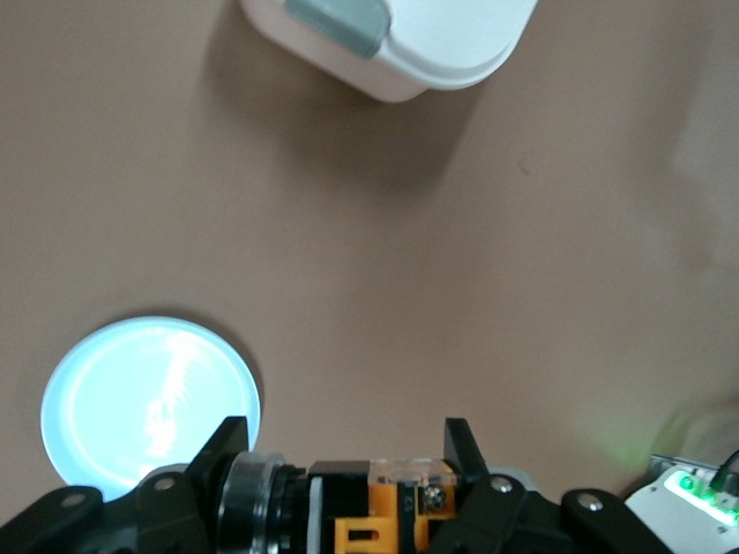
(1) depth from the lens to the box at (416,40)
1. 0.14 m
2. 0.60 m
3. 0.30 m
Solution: 3
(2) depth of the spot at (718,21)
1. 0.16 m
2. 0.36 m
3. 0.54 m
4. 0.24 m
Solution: 3
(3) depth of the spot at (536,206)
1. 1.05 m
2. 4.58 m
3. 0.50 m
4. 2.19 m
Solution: 3
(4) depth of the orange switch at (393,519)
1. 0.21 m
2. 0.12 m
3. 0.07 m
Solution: 2
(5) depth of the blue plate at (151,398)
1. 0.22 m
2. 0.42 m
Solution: 2
